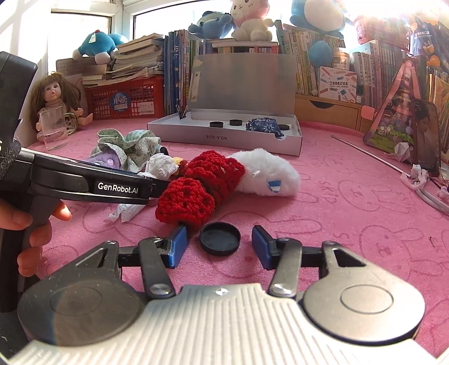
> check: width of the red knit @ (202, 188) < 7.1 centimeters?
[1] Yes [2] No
[1] Yes
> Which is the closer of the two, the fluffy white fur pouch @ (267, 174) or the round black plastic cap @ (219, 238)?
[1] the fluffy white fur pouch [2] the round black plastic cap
[2] the round black plastic cap
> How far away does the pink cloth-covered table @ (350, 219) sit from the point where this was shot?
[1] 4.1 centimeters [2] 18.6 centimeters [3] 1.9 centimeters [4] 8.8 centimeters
[2] 18.6 centimeters
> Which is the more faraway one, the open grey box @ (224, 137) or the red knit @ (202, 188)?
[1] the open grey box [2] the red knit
[1] the open grey box
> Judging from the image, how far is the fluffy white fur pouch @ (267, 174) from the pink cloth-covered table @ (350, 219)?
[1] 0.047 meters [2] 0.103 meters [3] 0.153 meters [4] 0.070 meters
[2] 0.103 meters
